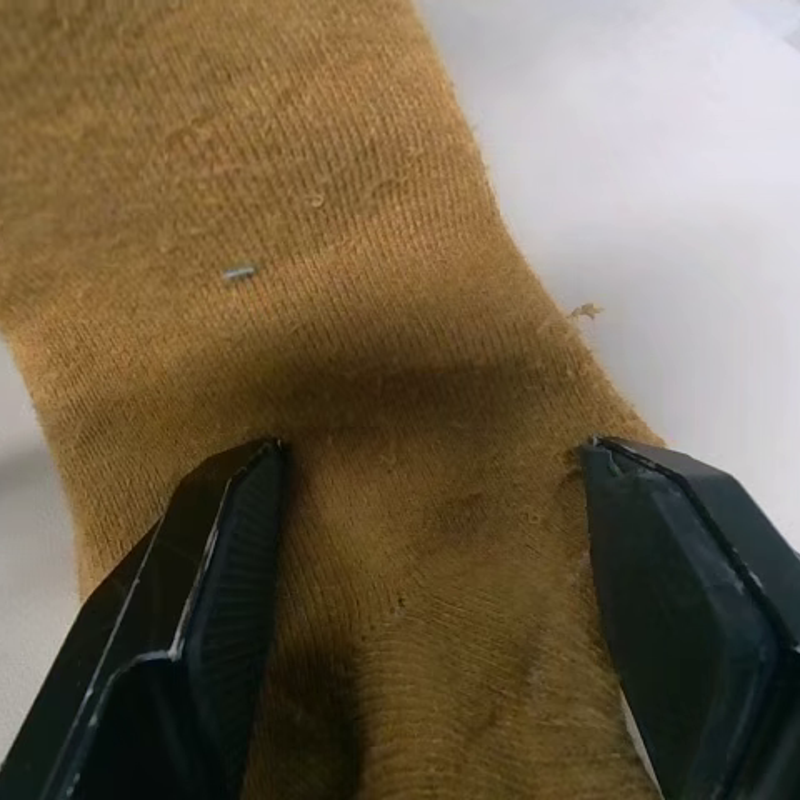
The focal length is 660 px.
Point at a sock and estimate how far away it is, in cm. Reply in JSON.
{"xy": [215, 212], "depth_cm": 8.8}
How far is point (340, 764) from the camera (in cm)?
8.2
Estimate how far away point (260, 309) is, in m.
0.093
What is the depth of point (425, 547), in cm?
9.4
